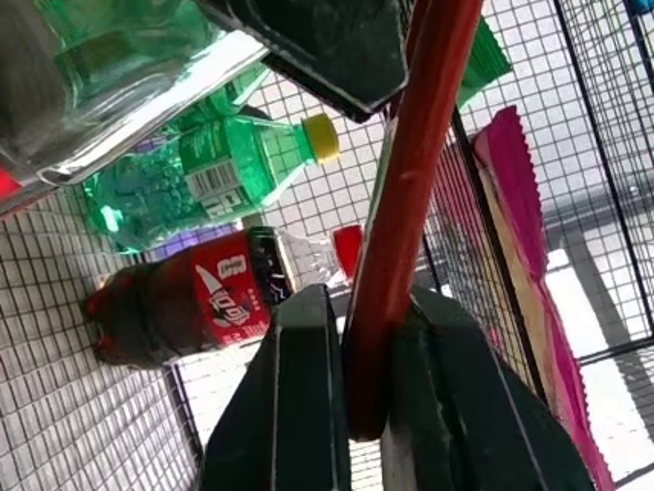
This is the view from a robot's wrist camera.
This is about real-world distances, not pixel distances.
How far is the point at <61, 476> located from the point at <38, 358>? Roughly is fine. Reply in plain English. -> approx 52mm
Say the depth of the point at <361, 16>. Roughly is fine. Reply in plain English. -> Depth: 67mm.
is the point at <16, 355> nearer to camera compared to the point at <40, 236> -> yes
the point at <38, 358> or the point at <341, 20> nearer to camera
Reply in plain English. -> The point at <341, 20> is closest.
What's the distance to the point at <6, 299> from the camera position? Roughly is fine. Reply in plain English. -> Estimated at 250mm.
